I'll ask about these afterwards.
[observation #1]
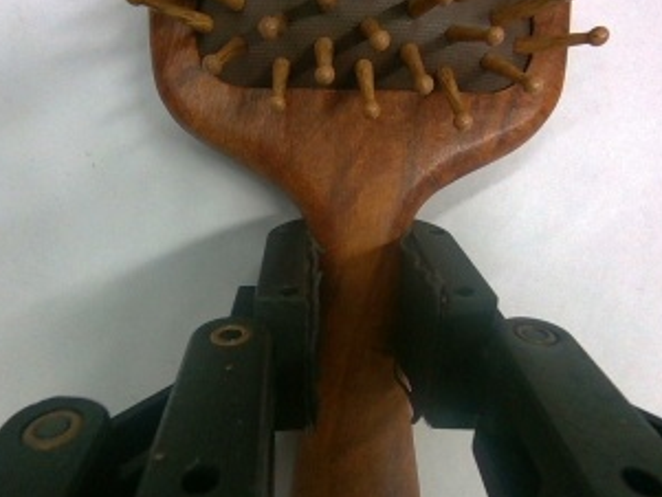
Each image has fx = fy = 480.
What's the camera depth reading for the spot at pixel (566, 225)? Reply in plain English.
The spot at pixel (566, 225) is at a depth of 11.8 cm.
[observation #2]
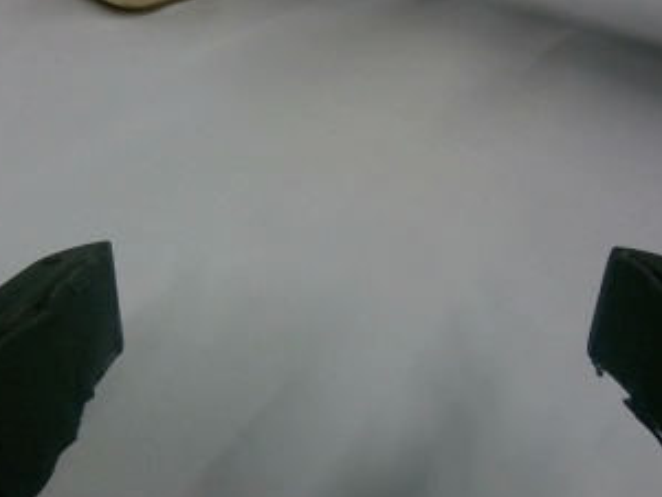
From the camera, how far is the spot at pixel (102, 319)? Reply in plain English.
The spot at pixel (102, 319) appears at a camera distance of 8.1 cm.
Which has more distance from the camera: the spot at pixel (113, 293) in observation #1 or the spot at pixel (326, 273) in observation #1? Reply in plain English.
Of the spot at pixel (326, 273) in observation #1 and the spot at pixel (113, 293) in observation #1, the more remote from the camera is the spot at pixel (113, 293) in observation #1.
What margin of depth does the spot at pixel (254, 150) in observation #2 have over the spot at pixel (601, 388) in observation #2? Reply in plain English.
How much farther the spot at pixel (254, 150) in observation #2 is than the spot at pixel (601, 388) in observation #2 from the camera: 4.8 cm.
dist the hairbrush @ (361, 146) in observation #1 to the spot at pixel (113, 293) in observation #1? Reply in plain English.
As the crow flies, the hairbrush @ (361, 146) in observation #1 to the spot at pixel (113, 293) in observation #1 is 6.4 cm.
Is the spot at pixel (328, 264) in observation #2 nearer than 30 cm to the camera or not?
yep
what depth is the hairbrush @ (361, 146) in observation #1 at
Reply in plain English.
Relative to the camera, the hairbrush @ (361, 146) in observation #1 sits at a depth of 8.1 cm.
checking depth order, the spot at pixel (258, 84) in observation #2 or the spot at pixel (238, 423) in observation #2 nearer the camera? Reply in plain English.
Measured from the camera, the closer of the spot at pixel (258, 84) in observation #2 and the spot at pixel (238, 423) in observation #2 is the spot at pixel (238, 423) in observation #2.
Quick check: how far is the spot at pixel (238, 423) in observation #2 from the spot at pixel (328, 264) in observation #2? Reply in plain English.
Going straight from the spot at pixel (238, 423) in observation #2 to the spot at pixel (328, 264) in observation #2 covers 6.2 cm.
